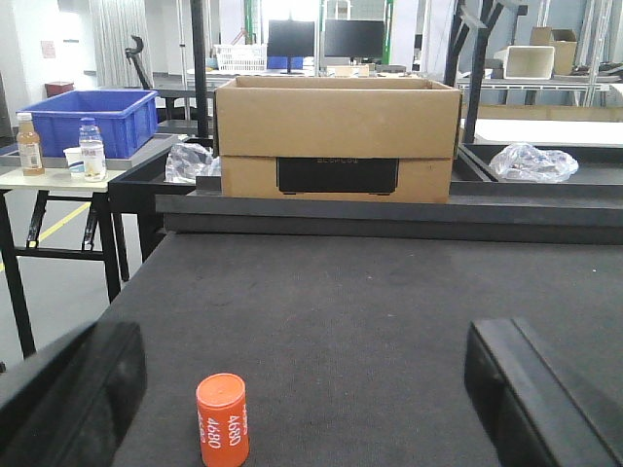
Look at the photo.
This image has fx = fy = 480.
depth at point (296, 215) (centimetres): 94.7
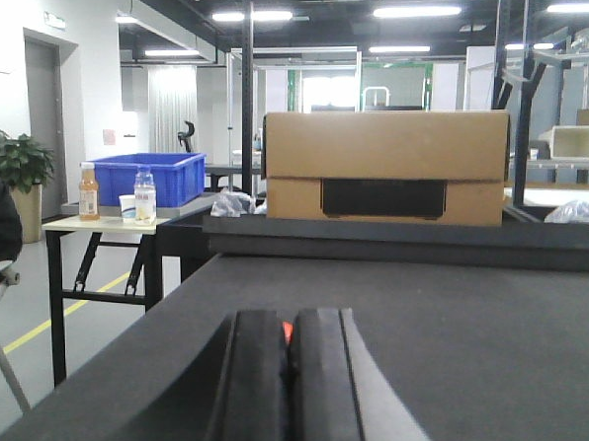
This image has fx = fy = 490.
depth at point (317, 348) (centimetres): 9.2
